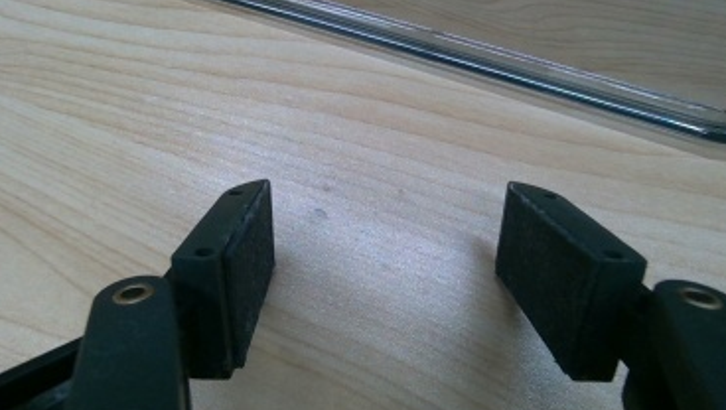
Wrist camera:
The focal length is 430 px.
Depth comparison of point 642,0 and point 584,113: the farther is point 642,0.
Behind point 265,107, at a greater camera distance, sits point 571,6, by 1 inch.
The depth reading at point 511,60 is 6 inches.
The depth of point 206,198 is 5 inches.
